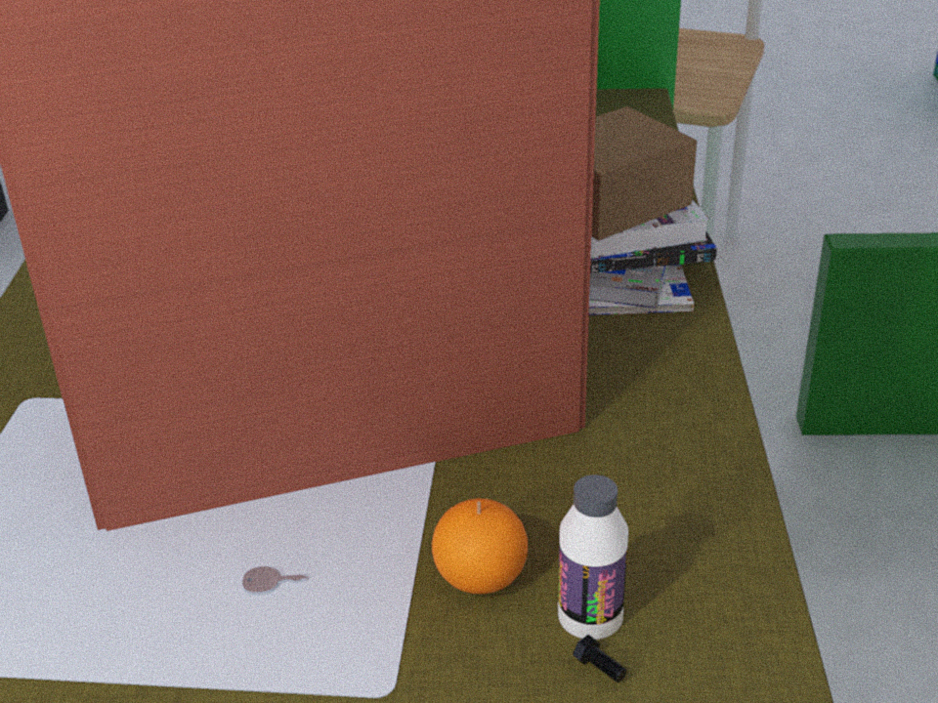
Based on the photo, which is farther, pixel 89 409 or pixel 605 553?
pixel 89 409

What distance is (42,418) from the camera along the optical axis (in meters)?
1.141

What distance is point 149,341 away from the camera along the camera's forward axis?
3.042ft

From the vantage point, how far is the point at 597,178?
121.1 cm

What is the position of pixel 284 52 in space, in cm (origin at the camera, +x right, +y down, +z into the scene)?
(-12.5, -20.3, 83.7)

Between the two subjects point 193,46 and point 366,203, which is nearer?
point 193,46

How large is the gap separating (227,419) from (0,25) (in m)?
0.349

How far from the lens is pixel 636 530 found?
997 mm

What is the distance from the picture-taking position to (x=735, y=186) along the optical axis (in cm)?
270.5

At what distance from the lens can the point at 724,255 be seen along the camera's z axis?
2712 millimetres

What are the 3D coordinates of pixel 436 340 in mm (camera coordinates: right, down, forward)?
(-27, -9, 1004)

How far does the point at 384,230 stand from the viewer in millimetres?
935

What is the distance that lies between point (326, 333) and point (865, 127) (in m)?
2.608

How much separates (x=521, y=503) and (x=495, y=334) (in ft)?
0.468

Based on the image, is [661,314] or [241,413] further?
[661,314]

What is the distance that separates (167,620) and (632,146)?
0.654 metres

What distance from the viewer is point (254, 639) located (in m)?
0.911

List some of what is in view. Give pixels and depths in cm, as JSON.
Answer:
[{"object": "box", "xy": [638, 171], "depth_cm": 123.4}, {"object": "bottle", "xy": [592, 560], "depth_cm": 85.9}]
